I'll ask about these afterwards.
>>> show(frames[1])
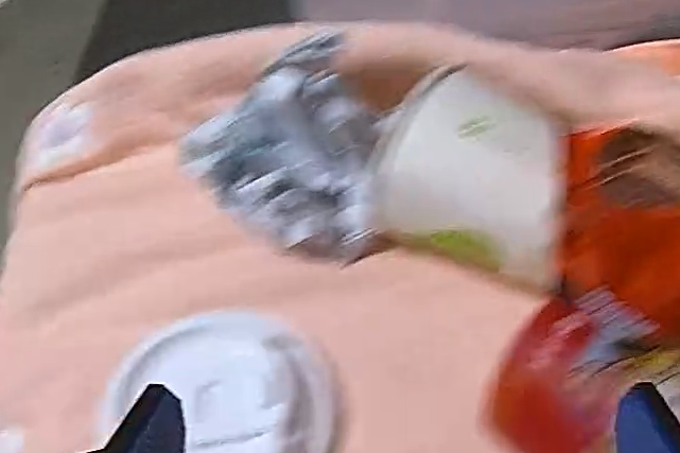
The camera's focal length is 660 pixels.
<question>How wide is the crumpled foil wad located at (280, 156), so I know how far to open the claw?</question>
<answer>Approx. 6.8 cm</answer>
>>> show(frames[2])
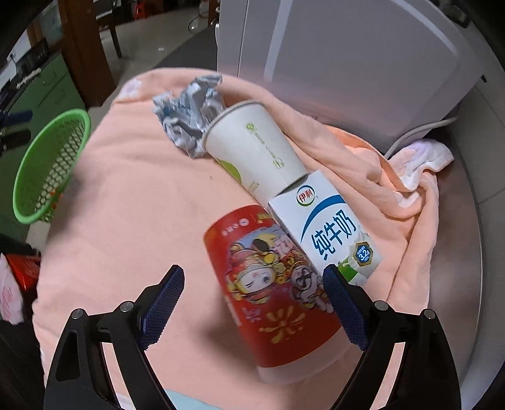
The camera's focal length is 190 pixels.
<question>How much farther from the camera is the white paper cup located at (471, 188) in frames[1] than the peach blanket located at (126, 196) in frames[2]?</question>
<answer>4.6 cm</answer>
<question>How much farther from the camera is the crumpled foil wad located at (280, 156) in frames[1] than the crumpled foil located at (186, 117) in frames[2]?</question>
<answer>8.3 cm</answer>
